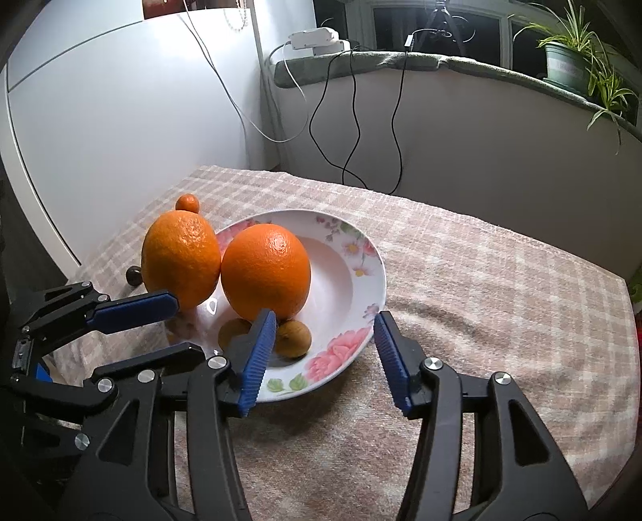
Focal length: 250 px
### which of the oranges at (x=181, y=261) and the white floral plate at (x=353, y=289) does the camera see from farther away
the white floral plate

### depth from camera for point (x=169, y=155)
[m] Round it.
0.43m

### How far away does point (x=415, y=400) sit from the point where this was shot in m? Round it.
0.07m

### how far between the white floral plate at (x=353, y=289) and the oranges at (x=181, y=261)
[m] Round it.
0.12m

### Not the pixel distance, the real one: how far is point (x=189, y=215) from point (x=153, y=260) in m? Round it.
0.04m

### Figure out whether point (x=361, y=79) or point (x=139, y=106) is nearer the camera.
point (x=139, y=106)

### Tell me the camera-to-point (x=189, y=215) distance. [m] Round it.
0.15m

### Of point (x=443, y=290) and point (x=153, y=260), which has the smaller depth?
point (x=153, y=260)

